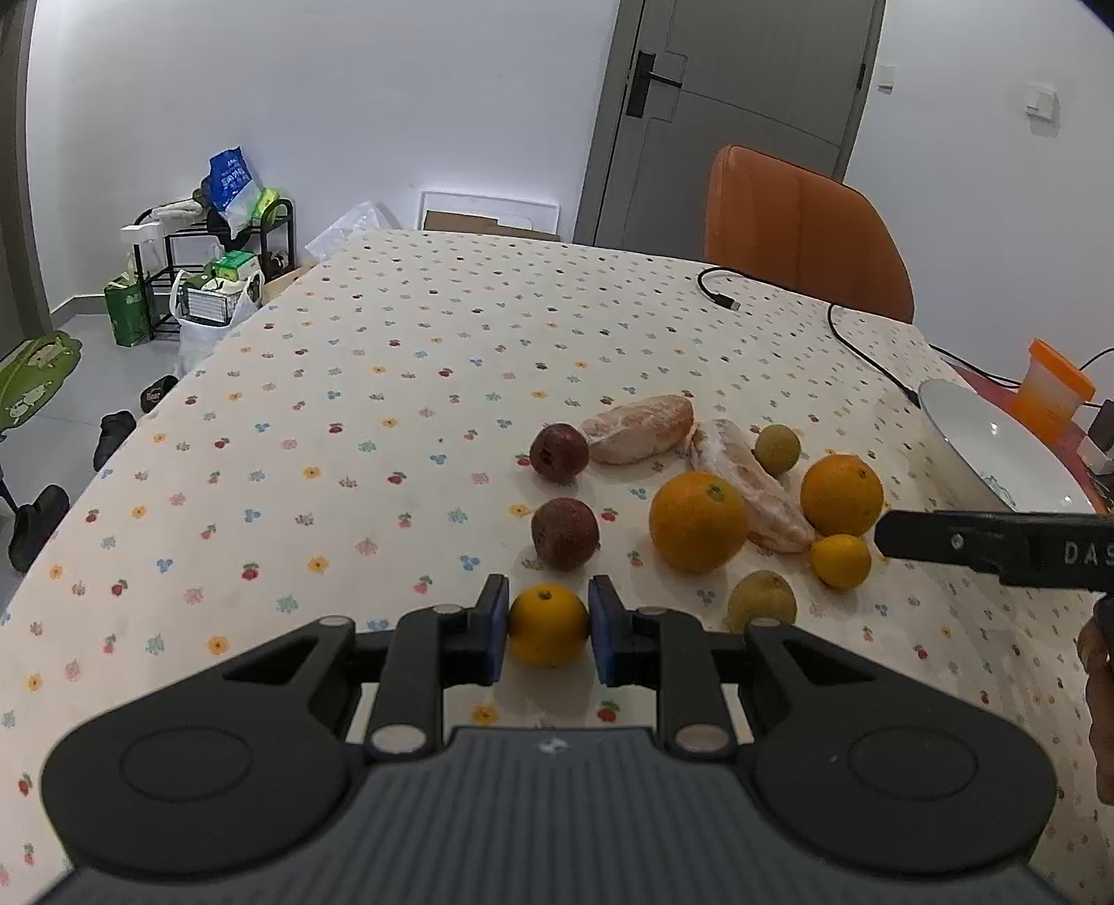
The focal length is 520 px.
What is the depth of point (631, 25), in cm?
114.7
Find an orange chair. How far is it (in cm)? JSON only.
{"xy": [801, 223], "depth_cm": 66.5}
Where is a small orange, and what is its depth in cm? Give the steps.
Location: (548, 624)
Endpoints: (548, 583), (548, 667)
Size in the image = 667 − 583 = 84 px
Physical size ≈ 2.3 cm
Distance = focal length × physical size ÷ size in the image = 520 × 2.3 ÷ 84 = 14.2 cm
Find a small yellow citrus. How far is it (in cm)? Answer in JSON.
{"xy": [842, 560], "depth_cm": 19.1}
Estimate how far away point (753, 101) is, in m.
1.289
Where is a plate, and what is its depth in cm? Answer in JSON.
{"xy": [975, 445], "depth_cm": 32.1}
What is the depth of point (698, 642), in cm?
8.9
